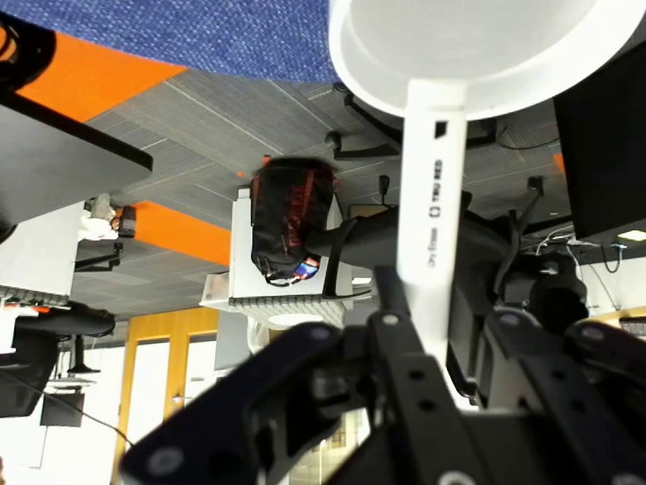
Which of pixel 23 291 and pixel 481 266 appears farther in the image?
pixel 23 291

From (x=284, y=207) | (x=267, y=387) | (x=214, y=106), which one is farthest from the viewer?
(x=284, y=207)

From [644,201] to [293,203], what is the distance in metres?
1.28

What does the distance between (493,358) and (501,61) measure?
0.366 ft

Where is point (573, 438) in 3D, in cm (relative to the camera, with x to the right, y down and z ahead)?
(4.0, 3.1, 7.8)

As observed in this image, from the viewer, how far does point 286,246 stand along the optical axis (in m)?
2.11

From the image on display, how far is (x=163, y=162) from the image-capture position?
2257 millimetres

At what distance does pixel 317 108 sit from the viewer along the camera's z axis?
177.9 centimetres

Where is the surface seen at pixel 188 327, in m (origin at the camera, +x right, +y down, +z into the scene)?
(-1.506, 0.956, 5.562)

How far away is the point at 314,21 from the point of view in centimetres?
28.5

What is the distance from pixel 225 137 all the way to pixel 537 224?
6.035 ft

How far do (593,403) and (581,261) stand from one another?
3.71m

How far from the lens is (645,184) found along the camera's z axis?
4.440ft

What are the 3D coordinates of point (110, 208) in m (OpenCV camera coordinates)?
(-1.217, -0.194, 2.842)

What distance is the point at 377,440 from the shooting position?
8.9 centimetres

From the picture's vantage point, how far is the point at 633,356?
0.360 feet

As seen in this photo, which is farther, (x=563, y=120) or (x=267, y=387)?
(x=563, y=120)

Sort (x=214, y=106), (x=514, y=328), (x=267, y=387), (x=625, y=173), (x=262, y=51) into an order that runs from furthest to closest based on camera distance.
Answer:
(x=214, y=106) → (x=625, y=173) → (x=262, y=51) → (x=514, y=328) → (x=267, y=387)

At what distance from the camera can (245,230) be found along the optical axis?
8.147 feet

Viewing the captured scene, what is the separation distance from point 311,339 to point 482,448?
0.150ft

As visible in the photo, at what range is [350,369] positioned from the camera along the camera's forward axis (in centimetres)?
12.0

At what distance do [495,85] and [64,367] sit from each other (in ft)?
17.75

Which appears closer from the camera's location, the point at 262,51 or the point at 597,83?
the point at 262,51
